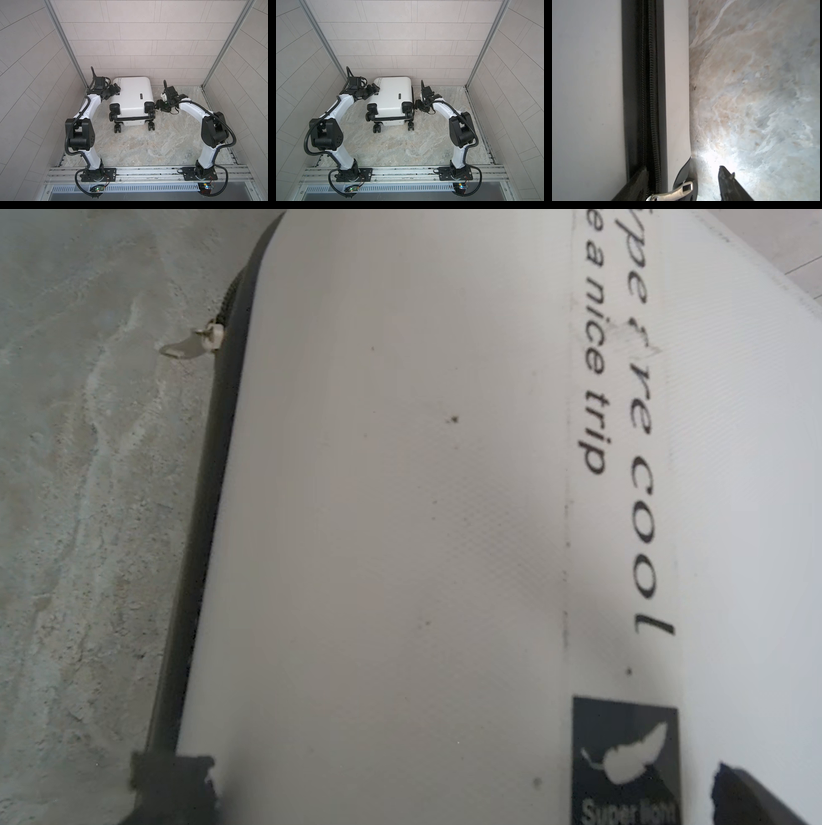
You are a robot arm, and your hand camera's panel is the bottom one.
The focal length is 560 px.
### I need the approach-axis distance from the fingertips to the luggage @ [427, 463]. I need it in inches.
1.1 inches

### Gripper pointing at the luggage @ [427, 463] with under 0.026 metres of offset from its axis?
No

